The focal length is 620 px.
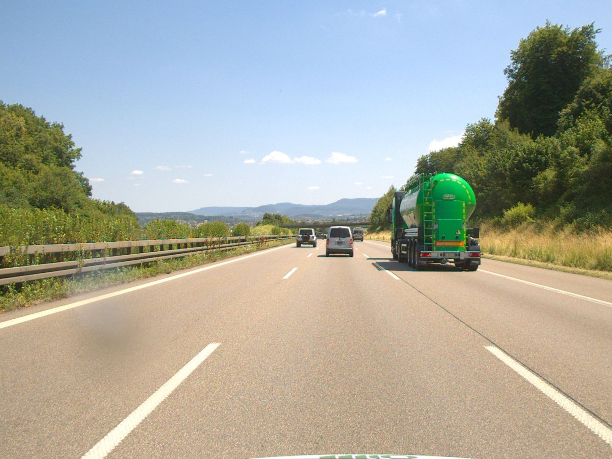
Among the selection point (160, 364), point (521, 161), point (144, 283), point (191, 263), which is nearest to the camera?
point (160, 364)

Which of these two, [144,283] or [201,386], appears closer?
[201,386]

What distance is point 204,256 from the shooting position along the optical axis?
29.0m

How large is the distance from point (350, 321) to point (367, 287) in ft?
22.2

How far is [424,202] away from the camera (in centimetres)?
2407

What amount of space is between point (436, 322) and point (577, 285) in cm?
898

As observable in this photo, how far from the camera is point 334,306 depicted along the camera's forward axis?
41.3 ft

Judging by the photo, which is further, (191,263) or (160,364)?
(191,263)

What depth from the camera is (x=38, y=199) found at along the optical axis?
74.8 meters

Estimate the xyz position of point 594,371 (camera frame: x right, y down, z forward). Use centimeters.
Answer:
(316, 148, 662)

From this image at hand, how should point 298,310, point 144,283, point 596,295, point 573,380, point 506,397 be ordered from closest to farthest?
point 506,397 → point 573,380 → point 298,310 → point 596,295 → point 144,283

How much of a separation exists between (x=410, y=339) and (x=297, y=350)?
180cm

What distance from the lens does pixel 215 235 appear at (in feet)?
117

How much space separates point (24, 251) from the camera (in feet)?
44.4

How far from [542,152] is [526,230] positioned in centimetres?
1190

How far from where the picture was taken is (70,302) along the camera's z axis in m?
13.2

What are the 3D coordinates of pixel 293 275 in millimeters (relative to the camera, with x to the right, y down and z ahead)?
(-433, 1489, 21159)

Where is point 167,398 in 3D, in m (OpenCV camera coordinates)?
(-1.26, 1.47, 5.71)

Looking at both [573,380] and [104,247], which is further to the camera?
[104,247]

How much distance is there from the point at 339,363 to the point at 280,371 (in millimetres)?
761

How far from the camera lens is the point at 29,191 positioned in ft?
246

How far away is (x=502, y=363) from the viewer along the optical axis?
7156mm

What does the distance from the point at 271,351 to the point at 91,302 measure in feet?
22.5
